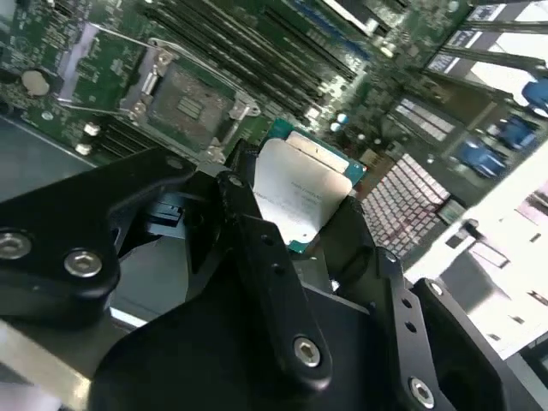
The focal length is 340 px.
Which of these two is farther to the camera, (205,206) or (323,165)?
(323,165)

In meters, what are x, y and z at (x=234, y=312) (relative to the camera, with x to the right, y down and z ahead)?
(-0.008, 0.024, 0.075)

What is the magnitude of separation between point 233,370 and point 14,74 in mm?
324

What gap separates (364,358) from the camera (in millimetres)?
78

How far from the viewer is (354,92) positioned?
0.946 ft

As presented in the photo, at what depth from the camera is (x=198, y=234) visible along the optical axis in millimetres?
110

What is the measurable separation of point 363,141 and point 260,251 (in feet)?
0.815

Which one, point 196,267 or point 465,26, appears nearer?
point 196,267

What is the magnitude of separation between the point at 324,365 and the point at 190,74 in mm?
263

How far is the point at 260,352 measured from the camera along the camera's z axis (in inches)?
2.57

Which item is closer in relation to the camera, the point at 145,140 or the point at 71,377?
the point at 71,377

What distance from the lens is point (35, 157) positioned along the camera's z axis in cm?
29.7

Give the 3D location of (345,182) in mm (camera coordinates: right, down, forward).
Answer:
(31, -9, 147)

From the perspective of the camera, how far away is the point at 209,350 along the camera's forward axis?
64 millimetres

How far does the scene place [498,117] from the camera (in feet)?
0.613

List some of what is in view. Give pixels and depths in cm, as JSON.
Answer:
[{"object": "open processor socket", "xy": [184, 103], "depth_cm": 28.6}, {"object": "cpu", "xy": [300, 193], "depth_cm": 14.9}]

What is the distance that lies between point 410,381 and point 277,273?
36mm

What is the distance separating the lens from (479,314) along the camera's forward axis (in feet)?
0.786
